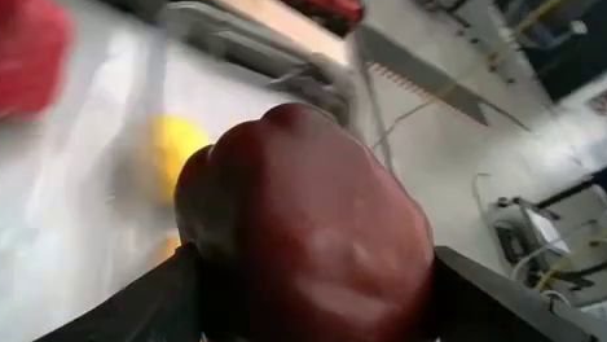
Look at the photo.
Question: What depth does the camera see the spot at pixel 584,161 at? Round it.
Answer: 15 ft

Question: Estimate how far from the lens the spot at pixel 387,95 is. Round it.
Answer: 10 ft

Question: Which would the camera see as farther away: the spot at pixel 452,197 or the spot at pixel 60,180?
Answer: The spot at pixel 452,197

Question: What's the camera's distance to the spot at pixel 392,22? Round it.
Answer: 12 ft

Question: Seen from the camera, which is farther off, the spot at pixel 290,281 or the spot at pixel 313,40?
Answer: The spot at pixel 313,40

